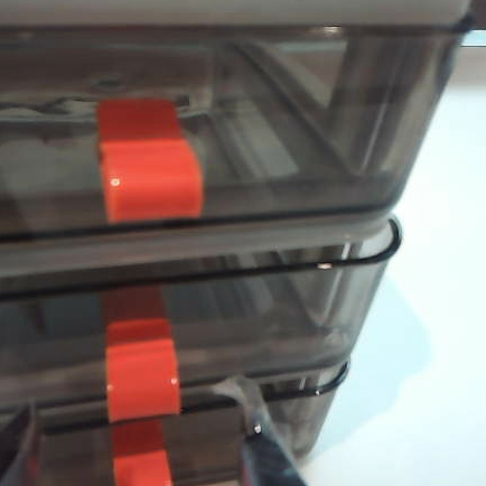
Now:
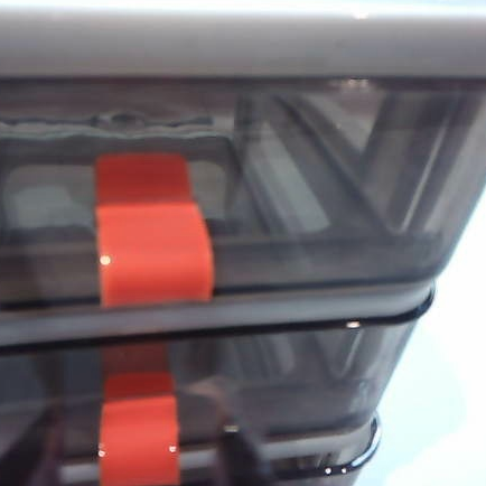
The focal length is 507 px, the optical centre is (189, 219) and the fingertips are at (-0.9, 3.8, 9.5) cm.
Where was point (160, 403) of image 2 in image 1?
[159, 338]
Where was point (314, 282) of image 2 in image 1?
[289, 212]
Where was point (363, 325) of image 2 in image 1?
[334, 266]
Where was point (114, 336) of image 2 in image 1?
[114, 270]
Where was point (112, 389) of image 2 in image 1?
[116, 326]
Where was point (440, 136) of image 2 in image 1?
[391, 82]
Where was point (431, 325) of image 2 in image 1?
[393, 288]
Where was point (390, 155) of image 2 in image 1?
[351, 101]
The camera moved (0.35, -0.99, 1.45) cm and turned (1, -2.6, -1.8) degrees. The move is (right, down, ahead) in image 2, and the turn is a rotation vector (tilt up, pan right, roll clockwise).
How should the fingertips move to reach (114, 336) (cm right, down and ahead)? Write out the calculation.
In image 1: (114, 270)
Lens distortion: small
Without the rotation = (114, 270) rotated by (-1, 2.6, 1.8) degrees = (136, 277)
Disparity in y = 277 - 336 = -59 px
Pixels from centre = 277 - 219 = 58 px
Depth = (focal length · move down - pixels from centre · move ahead) / disparity = (507 · (-0.99) - 58 · 1.45) / (-59) = (-501.93 - 84.1) / (-59) = -586.03 / (-59) = 9.9 cm
Right of the camera = (x - centre x) · depth / focal length = (114 - 189) · 9.9 / 507 = -1.5 cm
Down from the camera = (y - centre y) · depth / focal length = (336 - 219) · 9.9 / 507 = 2.3 cm
Offset = (right, down, depth) - fingertips = (-1.5, 2.3, 9.9) - (-0.9, 3.8, 9.5) = (-0.6, -1.5, 0.4) cm
Between the fingers? maybe
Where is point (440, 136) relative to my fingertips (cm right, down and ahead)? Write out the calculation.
In image 1: (391, 82)
Lens distortion: small
Without the rotation = (391, 82) rotated by (-1, 2.6, 1.8) degrees = (421, 96)
Disparity in y = 96 - 136 = -40 px
Pixels from centre = 96 - 219 = -123 px
Depth = (focal length · move down - pixels from centre · move ahead) / disparity = (507 · (-0.99) - (-123) · 1.45) / (-40) = (-501.93 - (-178.35)) / (-40) = -323.58 / (-40) = 8.1 cm
Right of the camera = (x - centre x) · depth / focal length = (440 - 189) · 8.1 / 507 = 4.0 cm
Down from the camera = (y - centre y) · depth / focal length = (136 - 219) · 8.1 / 507 = -1.3 cm
Offset = (right, down, depth) - fingertips = (4.0, -1.3, 8.1) - (-0.9, 3.8, 9.5) = (4.9, -5.1, -1.4) cm
Between the fingers? no
